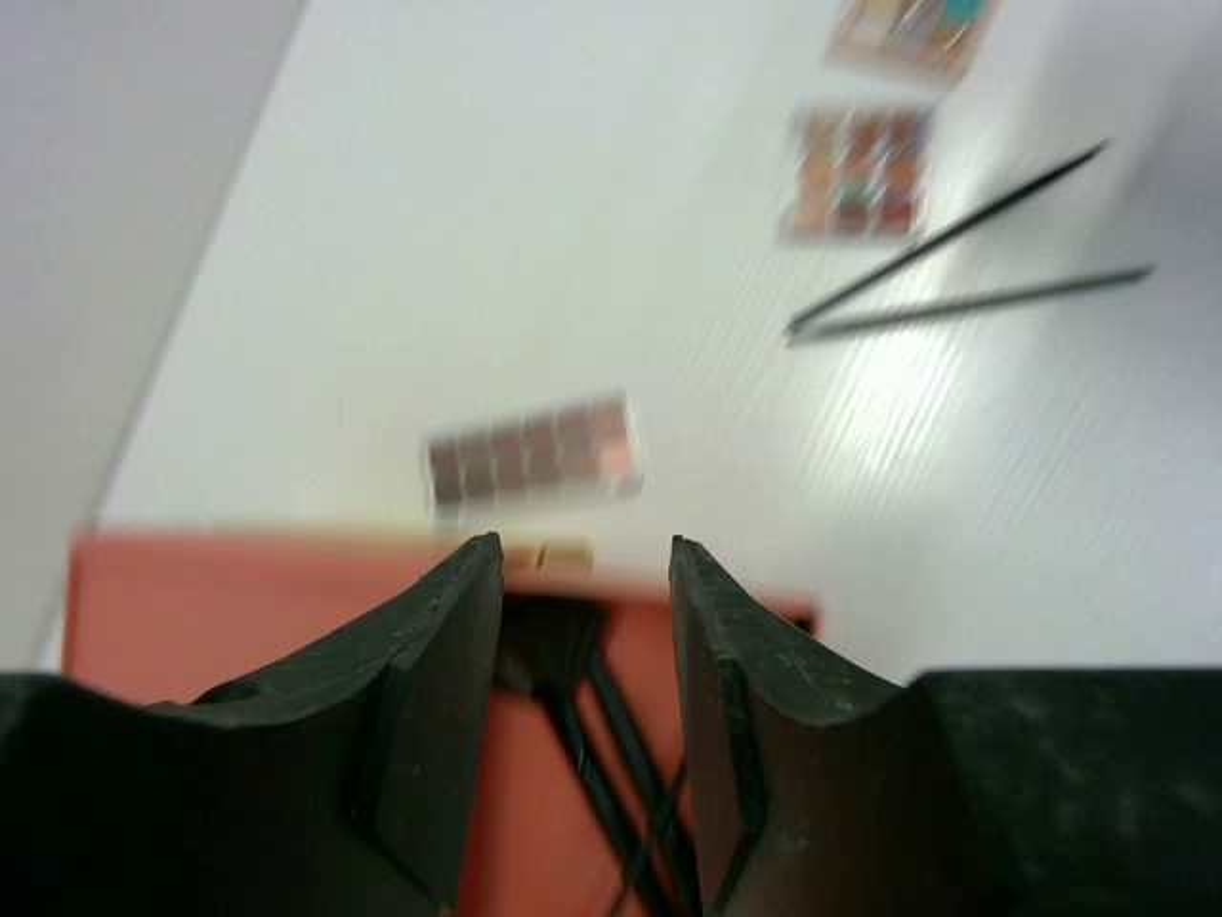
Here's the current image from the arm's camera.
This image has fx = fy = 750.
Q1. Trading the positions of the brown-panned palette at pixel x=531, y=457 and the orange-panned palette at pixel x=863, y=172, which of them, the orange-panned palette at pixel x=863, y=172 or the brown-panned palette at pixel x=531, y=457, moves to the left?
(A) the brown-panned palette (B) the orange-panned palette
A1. B

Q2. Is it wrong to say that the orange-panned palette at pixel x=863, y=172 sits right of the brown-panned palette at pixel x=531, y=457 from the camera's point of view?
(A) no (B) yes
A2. A

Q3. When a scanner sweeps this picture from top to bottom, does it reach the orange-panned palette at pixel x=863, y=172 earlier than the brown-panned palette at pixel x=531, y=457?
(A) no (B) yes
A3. B

